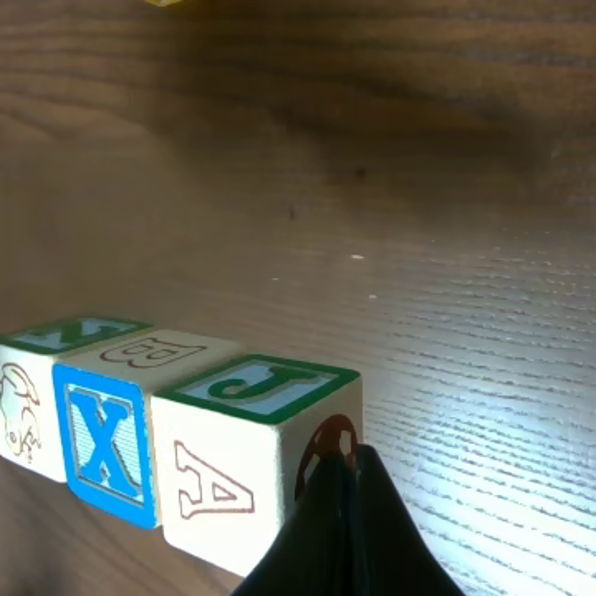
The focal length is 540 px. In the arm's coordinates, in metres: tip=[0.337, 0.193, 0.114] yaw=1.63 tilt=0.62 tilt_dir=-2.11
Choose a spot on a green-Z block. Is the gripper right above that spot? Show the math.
Green-Z block: at (260, 388)
Where the gripper would land: (504, 364)
Offset right in the image ≈ -0.015 m
Offset up in the image ≈ 0.017 m (measured parallel to the ground, though from here the point appears below the landing spot)
Image right, in the arm's axes = (cos(yaw), sin(yaw)) = (cos(1.63), sin(1.63)) = (-0.059, 0.998)
Image up, in the arm's axes = (-sin(yaw), cos(yaw)) = (-0.998, -0.059)
Move = offset right × image right + offset up × image up = -0.015 × (-0.059, 0.998) + 0.017 × (-0.998, -0.059) = (-0.016, -0.016) m
Goal = tip + move = (0.337, 0.193) + (-0.016, -0.016) = (0.321, 0.177) m
Length of the move = √((-0.016)² + (-0.016)²) = 0.023 m
Lined up (within 0.02 m)? 0.023 ≥ 0.02, so no
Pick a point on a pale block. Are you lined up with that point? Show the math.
Pale block: at (20, 355)
Where the gripper would land: (504, 364)
Offset right in the image ≈ -0.070 m
Offset up in the image ≈ 0.020 m
Image right, in the arm's axes = (cos(yaw), sin(yaw)) = (cos(1.63), sin(1.63)) = (-0.059, 0.998)
Image up, in the arm's axes = (-sin(yaw), cos(yaw)) = (-0.998, -0.059)
Move = offset right × image right + offset up × image up = -0.070 × (-0.059, 0.998) + 0.020 × (-0.998, -0.059) = (-0.016, -0.071) m
Goal = tip + move = (0.337, 0.193) + (-0.016, -0.071) = (0.321, 0.122) m
Length of the move = √((-0.016)² + (-0.071)²) = 0.073 m
Lined up (within 0.02 m)? 0.073 ≥ 0.02, so no
